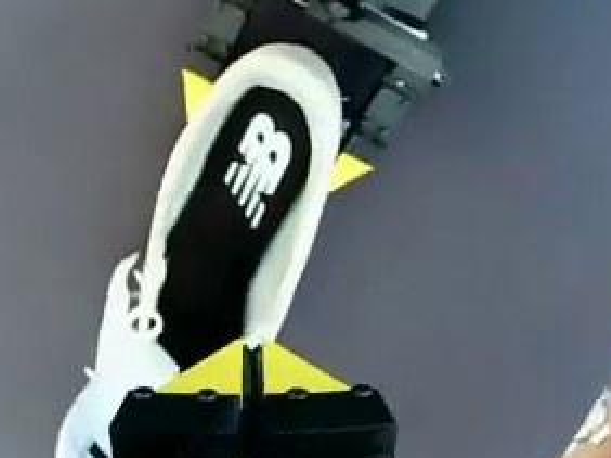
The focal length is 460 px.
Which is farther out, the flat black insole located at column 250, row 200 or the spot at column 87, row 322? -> The spot at column 87, row 322 is more distant.
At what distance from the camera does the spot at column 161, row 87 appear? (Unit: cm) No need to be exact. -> 28 cm from the camera.
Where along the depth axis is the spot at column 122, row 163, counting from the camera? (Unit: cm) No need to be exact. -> 29 cm or so.
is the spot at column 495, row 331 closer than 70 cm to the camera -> yes
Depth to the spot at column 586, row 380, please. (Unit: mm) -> Depth: 356 mm.
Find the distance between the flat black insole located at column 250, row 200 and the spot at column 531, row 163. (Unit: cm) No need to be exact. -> roughly 21 cm
